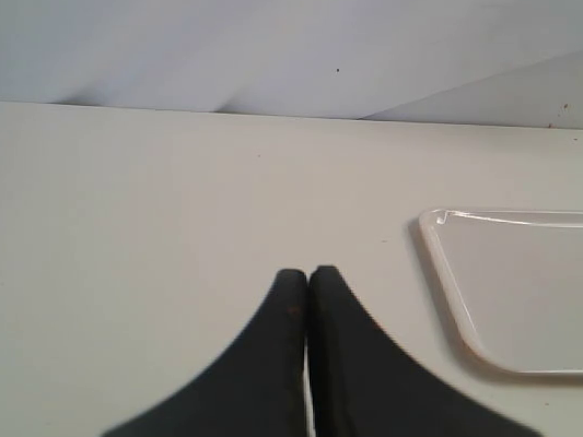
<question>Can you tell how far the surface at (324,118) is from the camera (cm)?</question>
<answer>It's roughly 69.8 cm from the lens.</answer>
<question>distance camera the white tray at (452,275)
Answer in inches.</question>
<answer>The depth is 16.9 in.</answer>
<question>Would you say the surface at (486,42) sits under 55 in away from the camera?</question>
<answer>yes</answer>
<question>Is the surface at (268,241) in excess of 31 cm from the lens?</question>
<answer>yes</answer>
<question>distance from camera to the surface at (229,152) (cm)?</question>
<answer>About 60.2 cm from the camera.</answer>
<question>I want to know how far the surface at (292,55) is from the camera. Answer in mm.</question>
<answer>Its depth is about 653 mm.</answer>
